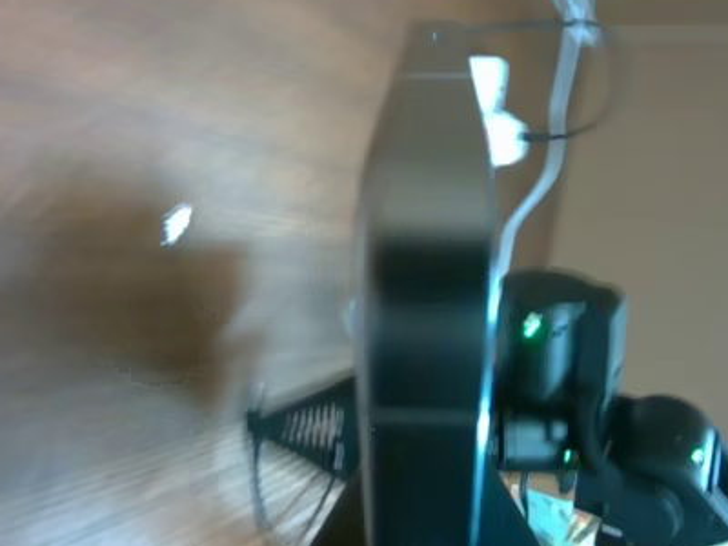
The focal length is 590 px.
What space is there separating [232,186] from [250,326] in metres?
0.092

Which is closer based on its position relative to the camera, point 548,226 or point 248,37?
point 248,37

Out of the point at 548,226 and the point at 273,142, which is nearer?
the point at 273,142

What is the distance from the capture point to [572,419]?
12.22 inches

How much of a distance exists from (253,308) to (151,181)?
0.112 metres

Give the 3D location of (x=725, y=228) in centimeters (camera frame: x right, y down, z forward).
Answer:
(53.5, -6.6, 82.0)

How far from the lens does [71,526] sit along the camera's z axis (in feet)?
1.020

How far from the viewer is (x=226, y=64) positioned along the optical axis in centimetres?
33.4

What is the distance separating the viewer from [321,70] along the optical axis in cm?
39.9

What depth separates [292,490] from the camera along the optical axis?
46.4 cm

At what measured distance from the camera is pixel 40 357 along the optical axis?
0.920ft

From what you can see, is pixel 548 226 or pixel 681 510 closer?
pixel 681 510

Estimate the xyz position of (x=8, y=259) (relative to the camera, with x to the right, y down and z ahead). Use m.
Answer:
(-0.147, -0.006, 0.261)

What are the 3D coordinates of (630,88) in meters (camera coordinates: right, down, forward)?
(0.422, -0.292, 0.892)

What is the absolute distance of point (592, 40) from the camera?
89.5 cm

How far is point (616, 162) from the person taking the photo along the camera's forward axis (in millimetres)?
908

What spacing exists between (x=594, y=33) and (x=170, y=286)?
2.695 feet

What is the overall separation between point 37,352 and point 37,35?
0.444 ft

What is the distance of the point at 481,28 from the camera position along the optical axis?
0.582 m

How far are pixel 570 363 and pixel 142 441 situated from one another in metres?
0.237

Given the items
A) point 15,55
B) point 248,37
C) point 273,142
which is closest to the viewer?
point 15,55

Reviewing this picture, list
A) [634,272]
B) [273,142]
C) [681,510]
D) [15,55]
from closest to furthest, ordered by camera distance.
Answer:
[15,55] → [681,510] → [273,142] → [634,272]

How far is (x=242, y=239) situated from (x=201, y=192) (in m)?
0.044
